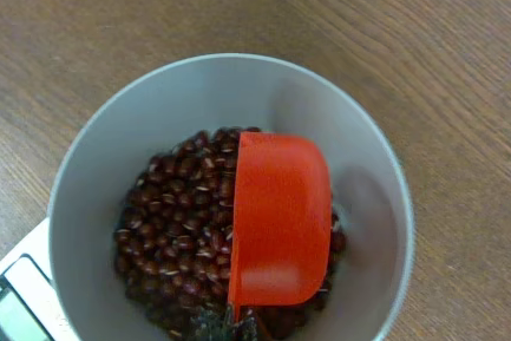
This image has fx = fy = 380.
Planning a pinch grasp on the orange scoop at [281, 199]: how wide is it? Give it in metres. 0.028 metres
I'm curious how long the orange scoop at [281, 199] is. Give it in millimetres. 50 millimetres
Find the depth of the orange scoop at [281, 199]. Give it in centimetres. 10.9 centimetres
